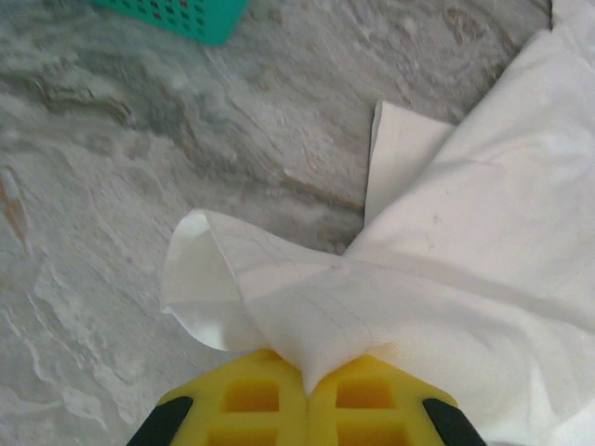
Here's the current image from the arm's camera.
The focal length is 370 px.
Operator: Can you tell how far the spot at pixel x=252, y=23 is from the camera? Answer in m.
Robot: 0.308m
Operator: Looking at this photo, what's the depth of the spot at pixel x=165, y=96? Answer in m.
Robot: 0.268m
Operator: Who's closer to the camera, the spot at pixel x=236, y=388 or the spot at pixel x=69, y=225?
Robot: the spot at pixel x=236, y=388
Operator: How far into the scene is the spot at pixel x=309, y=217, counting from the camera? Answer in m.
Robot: 0.275m
